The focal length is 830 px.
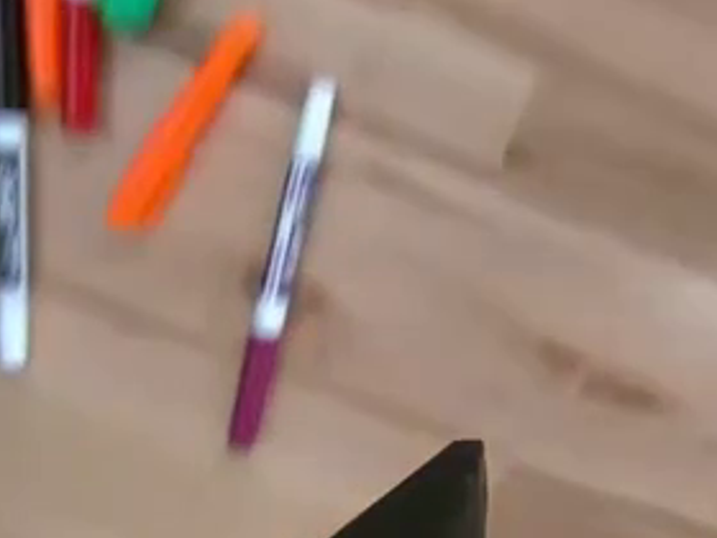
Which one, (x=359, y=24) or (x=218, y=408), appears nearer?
(x=359, y=24)

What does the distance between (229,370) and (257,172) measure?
0.076 m

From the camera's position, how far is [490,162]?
300 millimetres

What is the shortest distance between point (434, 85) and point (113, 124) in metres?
0.117

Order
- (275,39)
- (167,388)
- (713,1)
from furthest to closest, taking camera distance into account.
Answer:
(167,388), (275,39), (713,1)

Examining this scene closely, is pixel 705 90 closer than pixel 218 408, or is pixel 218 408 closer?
pixel 705 90

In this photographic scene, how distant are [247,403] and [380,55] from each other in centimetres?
13.7

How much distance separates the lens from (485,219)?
303 mm

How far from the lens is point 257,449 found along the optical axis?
334mm

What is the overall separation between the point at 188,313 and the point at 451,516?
262 millimetres

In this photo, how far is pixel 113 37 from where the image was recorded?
32.3 cm

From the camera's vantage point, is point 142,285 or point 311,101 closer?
point 311,101

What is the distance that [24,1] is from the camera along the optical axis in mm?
324

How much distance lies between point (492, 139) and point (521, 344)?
0.076 meters

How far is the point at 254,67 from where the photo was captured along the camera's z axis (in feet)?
1.028

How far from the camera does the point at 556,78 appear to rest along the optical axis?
0.955ft

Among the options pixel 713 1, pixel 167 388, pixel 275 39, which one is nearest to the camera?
pixel 713 1

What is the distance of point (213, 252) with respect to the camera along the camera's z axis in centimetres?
32.7

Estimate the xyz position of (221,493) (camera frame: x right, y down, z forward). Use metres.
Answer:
(-0.052, 0.089, 0.340)

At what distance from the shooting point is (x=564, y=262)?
0.981 ft

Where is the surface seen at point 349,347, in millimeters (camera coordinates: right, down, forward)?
(-2, 30, 320)

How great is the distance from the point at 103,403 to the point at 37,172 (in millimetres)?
89

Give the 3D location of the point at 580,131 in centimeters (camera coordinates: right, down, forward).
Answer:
(7.9, -4.9, 29.2)
